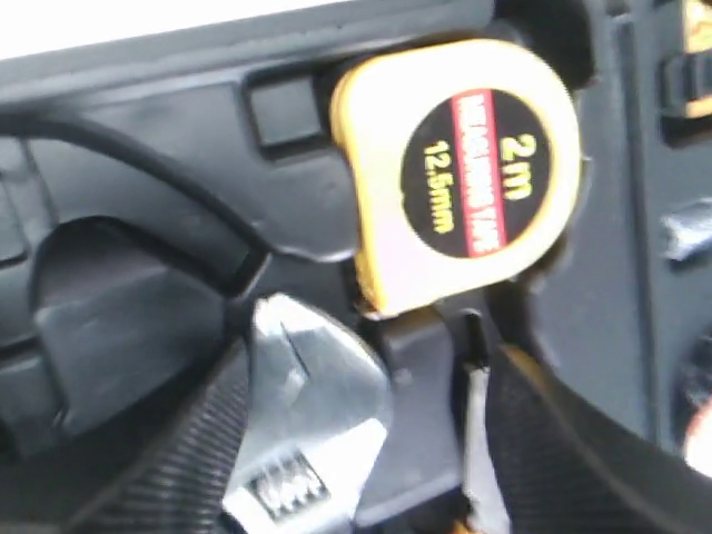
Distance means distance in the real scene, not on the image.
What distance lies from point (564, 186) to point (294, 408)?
9.2 cm

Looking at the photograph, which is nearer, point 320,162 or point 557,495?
point 557,495

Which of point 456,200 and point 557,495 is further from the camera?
point 456,200

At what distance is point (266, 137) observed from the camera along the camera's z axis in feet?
0.41

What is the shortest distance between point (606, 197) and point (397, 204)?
0.219 feet

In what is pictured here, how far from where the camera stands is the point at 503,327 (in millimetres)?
168

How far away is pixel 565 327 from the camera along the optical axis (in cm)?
16.2

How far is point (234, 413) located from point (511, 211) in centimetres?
8.5

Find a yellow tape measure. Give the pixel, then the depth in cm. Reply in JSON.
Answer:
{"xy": [462, 167], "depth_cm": 13.6}

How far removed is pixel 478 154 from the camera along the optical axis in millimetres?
137

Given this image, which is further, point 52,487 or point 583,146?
point 583,146

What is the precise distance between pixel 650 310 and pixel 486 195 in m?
0.07

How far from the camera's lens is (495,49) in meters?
0.13

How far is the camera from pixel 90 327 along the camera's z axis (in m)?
0.12

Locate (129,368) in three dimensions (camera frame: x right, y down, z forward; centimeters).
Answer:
(-5.2, 2.9, 12.8)

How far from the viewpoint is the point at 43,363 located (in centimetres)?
12.5

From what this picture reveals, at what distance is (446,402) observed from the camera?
156mm

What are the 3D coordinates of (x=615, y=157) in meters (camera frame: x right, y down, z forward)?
(0.074, -0.025, 0.158)
